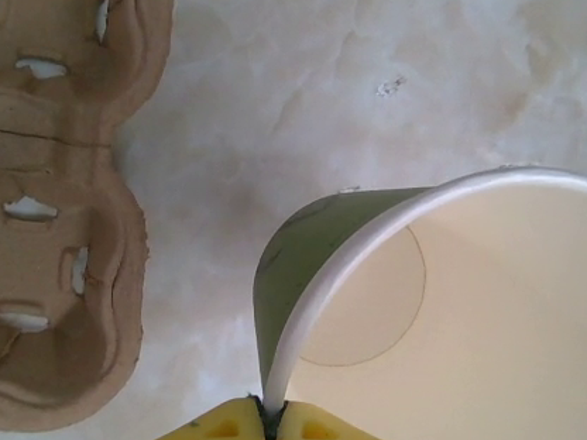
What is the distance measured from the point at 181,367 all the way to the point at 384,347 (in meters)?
0.107

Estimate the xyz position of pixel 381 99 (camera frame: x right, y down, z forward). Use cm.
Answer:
(4.1, -5.6, 26.1)

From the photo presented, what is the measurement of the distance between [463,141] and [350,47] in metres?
0.070

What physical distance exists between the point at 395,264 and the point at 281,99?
10.4 cm

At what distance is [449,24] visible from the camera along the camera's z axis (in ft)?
0.869

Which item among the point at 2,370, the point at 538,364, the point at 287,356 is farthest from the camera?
the point at 2,370

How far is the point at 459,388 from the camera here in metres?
0.160

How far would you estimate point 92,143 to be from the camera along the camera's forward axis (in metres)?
0.202

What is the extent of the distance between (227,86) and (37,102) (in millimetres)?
84

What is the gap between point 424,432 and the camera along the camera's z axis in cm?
15.6

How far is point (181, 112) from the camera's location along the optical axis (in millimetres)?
244

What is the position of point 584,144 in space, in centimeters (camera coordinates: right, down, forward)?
(14.5, -3.7, 28.2)

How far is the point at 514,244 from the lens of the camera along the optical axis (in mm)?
138

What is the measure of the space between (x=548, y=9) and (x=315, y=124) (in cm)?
12.8

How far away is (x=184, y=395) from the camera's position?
252mm

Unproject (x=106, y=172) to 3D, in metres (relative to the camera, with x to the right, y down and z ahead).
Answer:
(-0.068, -0.017, 0.199)

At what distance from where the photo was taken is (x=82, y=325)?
9.38 inches

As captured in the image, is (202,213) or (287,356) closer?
(287,356)

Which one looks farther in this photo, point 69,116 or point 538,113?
point 538,113

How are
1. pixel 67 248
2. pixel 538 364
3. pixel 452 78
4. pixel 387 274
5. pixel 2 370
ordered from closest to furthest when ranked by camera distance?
pixel 538 364 → pixel 387 274 → pixel 2 370 → pixel 67 248 → pixel 452 78

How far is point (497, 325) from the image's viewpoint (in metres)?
0.156

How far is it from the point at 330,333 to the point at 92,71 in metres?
0.149
